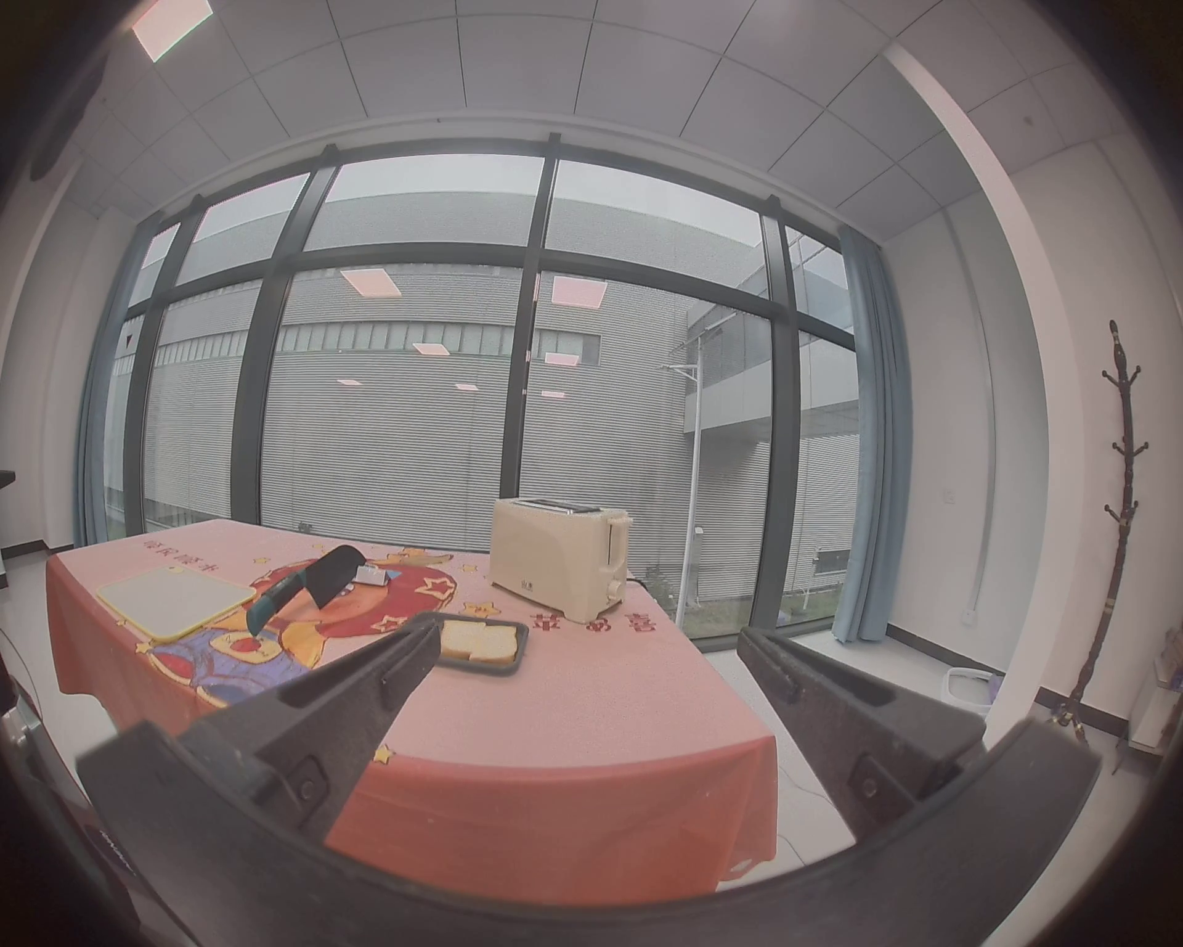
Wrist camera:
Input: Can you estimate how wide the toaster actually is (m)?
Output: 0.165
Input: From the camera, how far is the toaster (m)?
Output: 0.478
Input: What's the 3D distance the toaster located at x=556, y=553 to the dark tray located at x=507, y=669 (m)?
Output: 0.194
